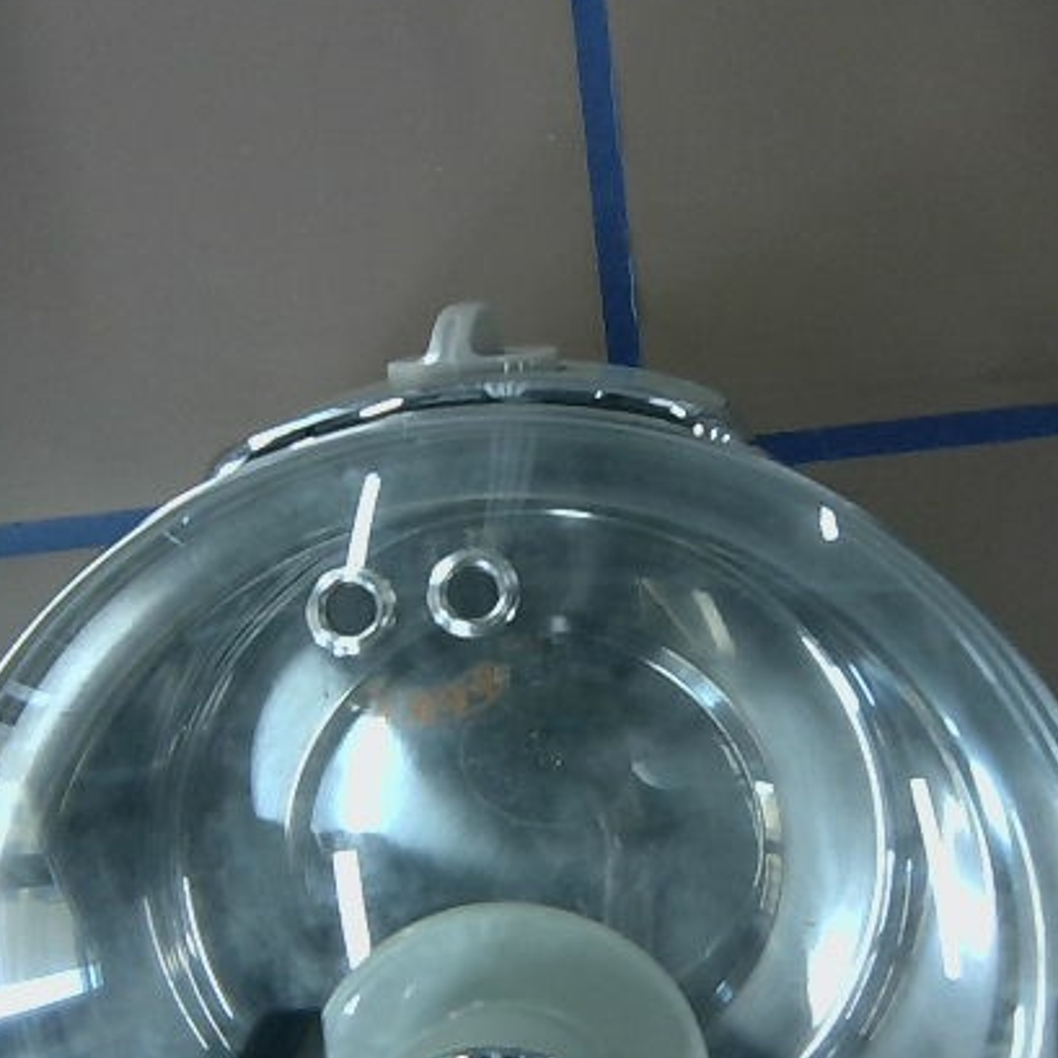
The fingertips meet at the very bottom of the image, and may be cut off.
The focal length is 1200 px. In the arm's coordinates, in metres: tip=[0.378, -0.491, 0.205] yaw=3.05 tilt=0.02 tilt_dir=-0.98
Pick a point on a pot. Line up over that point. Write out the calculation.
Pot: at (510, 728)
Where the gripper would land: (642, 722)
Gap right in the picture ≈ -0.032 m
Gap up in the picture ≈ 0.017 m
Picture right, in the arm's axes = (cos(yaw), sin(yaw)) = (cos(3.05), sin(3.05)) = (-0.996, 0.091)
Picture up, in the arm's axes = (-sin(yaw), cos(yaw)) = (-0.091, -0.996)
Move = gap right × picture right + gap up × picture up = -0.032 × (-0.996, 0.091) + 0.017 × (-0.091, -0.996) = (0.030, -0.020) m
Target = tip + move = (0.378, -0.491) + (0.030, -0.020) = (0.408, -0.511) m
Length of the move = √(0.030² + (-0.020)²) = 0.036 m
Already lined up (within 0.02 m)? 0.036 ≥ 0.02, so no
